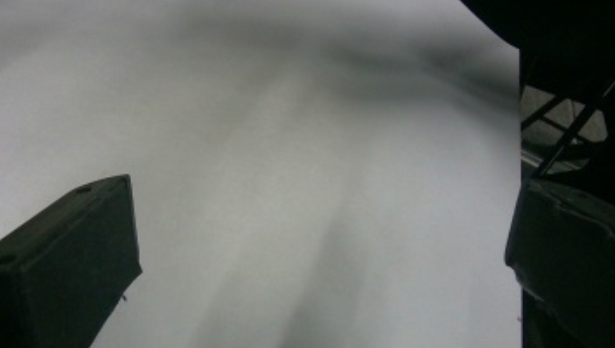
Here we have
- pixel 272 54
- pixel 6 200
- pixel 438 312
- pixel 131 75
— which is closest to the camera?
pixel 6 200

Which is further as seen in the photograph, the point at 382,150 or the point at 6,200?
the point at 382,150

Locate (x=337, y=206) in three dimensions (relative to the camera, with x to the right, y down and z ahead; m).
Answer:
(0.014, 0.015, 0.179)

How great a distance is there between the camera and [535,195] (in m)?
0.084

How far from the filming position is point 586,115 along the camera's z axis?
88.0 centimetres

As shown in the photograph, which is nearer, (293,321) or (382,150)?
(293,321)

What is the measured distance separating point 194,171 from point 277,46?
0.112 meters

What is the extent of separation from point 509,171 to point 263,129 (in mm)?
148

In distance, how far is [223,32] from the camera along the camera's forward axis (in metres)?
0.233

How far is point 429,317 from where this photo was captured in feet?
0.521

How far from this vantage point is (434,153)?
22.0 cm

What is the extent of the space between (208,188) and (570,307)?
0.432ft

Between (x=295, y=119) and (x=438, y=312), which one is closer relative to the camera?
(x=438, y=312)

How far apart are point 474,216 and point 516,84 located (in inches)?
5.80

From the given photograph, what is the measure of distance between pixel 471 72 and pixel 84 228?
28.5 centimetres

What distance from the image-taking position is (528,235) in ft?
0.280

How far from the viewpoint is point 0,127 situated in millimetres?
153

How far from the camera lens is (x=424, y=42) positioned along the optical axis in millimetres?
292

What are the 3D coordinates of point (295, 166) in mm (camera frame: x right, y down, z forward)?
(-6, -4, 186)

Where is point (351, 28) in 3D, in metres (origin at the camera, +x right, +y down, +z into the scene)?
(0.031, -0.105, 0.275)

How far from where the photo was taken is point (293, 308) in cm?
14.4

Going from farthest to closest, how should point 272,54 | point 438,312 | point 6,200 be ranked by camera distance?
point 272,54, point 438,312, point 6,200

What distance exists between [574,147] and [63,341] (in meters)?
1.167
